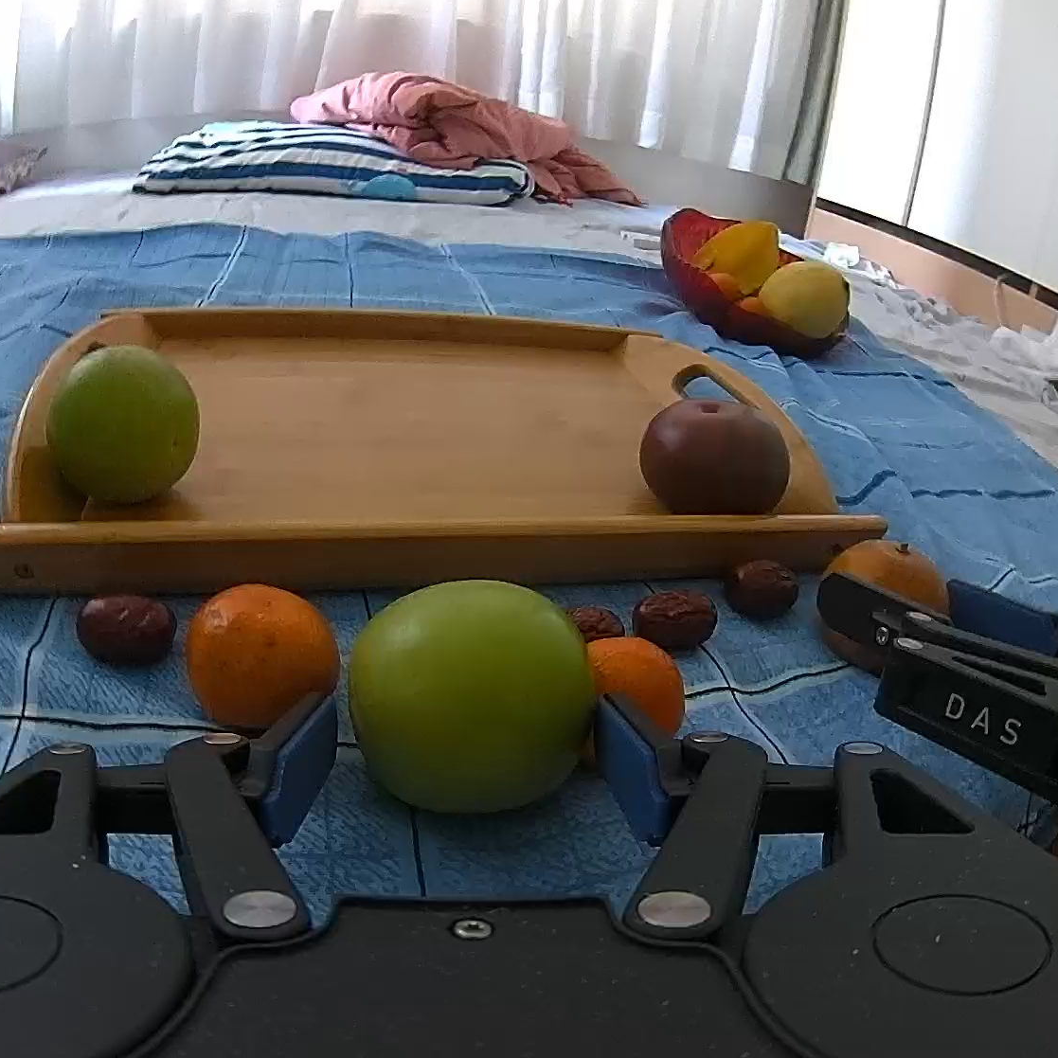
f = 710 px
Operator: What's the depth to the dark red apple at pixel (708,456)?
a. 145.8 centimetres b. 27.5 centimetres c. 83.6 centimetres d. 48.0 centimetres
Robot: b. 27.5 centimetres
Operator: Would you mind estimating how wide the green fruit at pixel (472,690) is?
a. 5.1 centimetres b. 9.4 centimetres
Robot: a. 5.1 centimetres
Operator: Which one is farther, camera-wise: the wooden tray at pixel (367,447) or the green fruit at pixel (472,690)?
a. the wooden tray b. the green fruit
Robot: a. the wooden tray
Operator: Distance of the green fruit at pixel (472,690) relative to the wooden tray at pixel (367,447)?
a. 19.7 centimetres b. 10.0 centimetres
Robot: a. 19.7 centimetres
